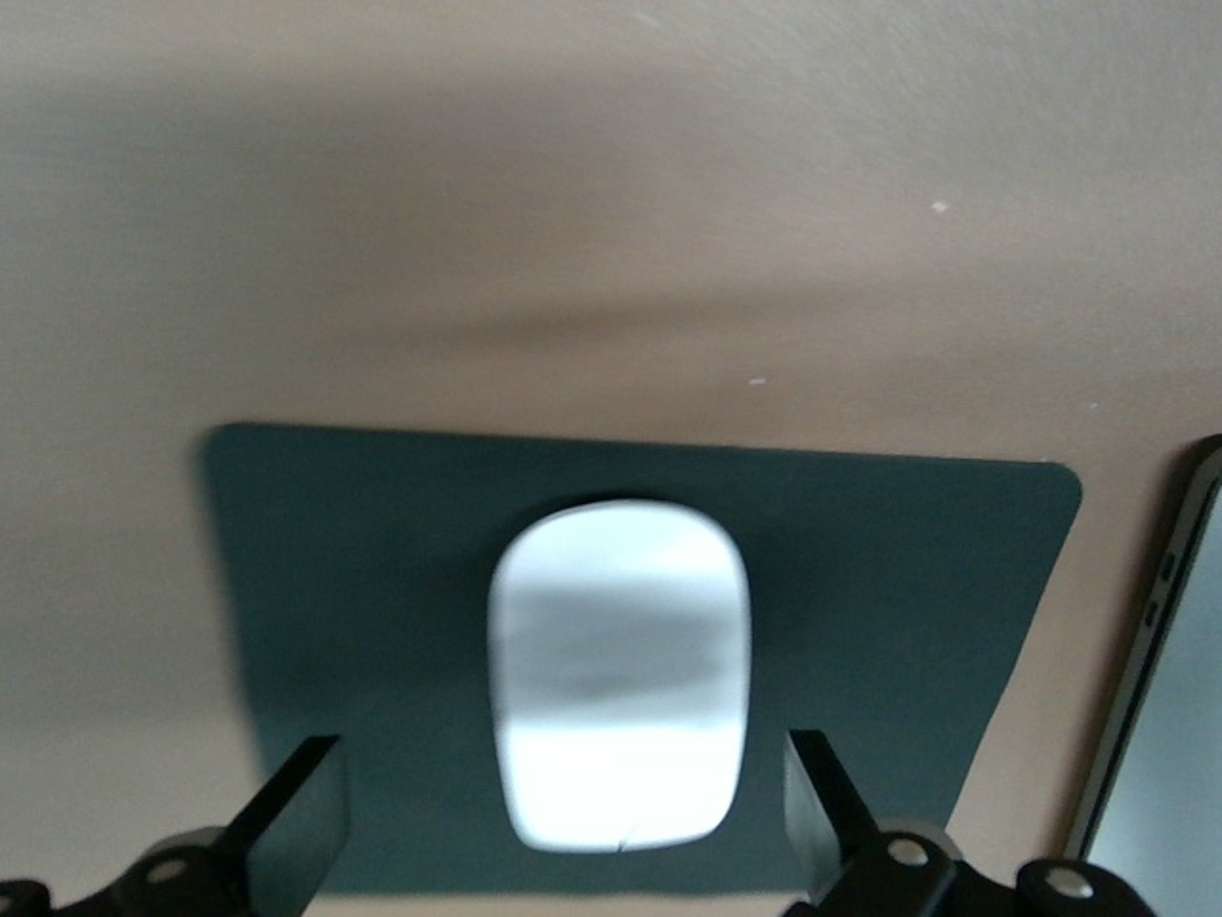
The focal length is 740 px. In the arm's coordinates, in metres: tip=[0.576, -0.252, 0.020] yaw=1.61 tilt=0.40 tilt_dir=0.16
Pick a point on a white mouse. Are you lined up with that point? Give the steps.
White mouse: pixel (615, 669)
Going straight down, the gripper lands at: (570, 696)
Gap right in the image: about 0.011 m
Gap up in the image: about 0.007 m
Image right, in the arm's axes = (cos(yaw), sin(yaw)) = (cos(1.61), sin(1.61)) = (-0.039, 0.999)
Image up, in the arm's axes = (-sin(yaw), cos(yaw)) = (-0.999, -0.039)
Move = gap right * image right + gap up * image up = 0.011 * (-0.039, 0.999) + 0.007 * (-0.999, -0.039) = (-0.007, 0.011) m
Goal = tip + move = (0.576, -0.252) + (-0.007, 0.011) = (0.569, -0.241) m
Length of the move = sqrt((-0.007)^2 + 0.011^2) = 0.013 m
Lined up (within 0.02 m)? 0.013 < 0.02, so yes
